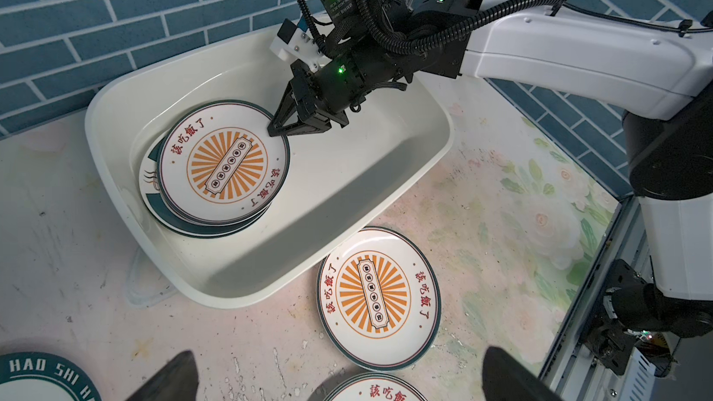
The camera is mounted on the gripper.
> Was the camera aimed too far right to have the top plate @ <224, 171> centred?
yes
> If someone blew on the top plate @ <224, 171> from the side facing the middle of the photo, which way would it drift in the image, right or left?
left
